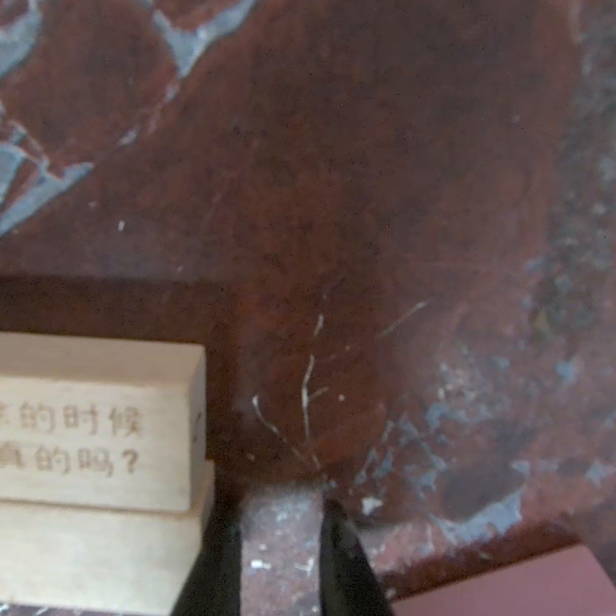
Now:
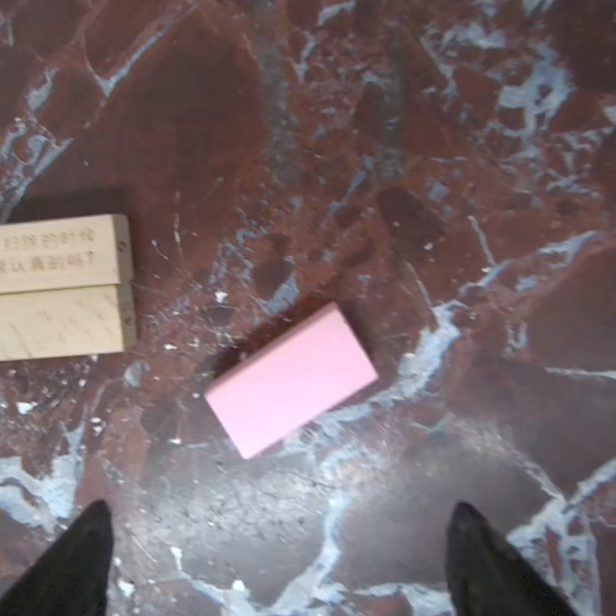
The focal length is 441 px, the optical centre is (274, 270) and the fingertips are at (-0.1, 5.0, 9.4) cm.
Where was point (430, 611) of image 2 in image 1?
out of view
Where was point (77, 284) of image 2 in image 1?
[100, 504]
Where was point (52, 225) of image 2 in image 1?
[46, 379]
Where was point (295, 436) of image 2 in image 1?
out of view
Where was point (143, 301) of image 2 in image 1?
[219, 495]
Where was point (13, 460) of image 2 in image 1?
out of view
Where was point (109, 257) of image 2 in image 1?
[175, 468]
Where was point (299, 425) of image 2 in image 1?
out of view
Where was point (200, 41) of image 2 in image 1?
out of view
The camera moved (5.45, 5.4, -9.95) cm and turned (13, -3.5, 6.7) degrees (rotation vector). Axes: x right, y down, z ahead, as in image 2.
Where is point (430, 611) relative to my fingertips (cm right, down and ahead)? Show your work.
Match in image 1: out of view, so can't triangulate
Depth ≈ 18.5 cm
Right of the camera ≈ 6.6 cm
Down from the camera ≈ 13.4 cm
Offset = (right, down, depth) − fingertips = (6.6, 13.4, 18.5) − (-0.1, 5.0, 9.4) = (6.7, 8.4, 9.1) cm
Between the fingers? no
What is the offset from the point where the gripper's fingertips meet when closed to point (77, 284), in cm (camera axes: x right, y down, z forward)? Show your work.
Match in image 1: (100, 504)
Lens distortion: small
Without the rotation = (100, 504) rotated by (-13, 3.5, -6.7) degrees = (142, 667)
Shift in y = 667 − 284 = 383 px
Pixels from centre = 667 − 270 = 397 px
Depth = (focal length × move down − pixels from centre × move ahead) / shift = (441 × 5.4 − 397 × (-9.95)) / 383 = (2381.4 − (-3950.15)) / 383 = 6331.55 / 383 = 16.5 cm
Right of the camera = (x − centre x) × depth / focal length = (77 − 274) × 16.5 / 441 = -7.4 cm
Down from the camera = (y − centre y) × depth / focal length = (284 − 270) × 16.5 / 441 = 0.5 cm
Offset = (right, down, depth) − fingertips = (-7.4, 0.5, 16.5) − (-0.1, 5.0, 9.4) = (-7.3, -4.5, 7.1) cm
Between the fingers? no
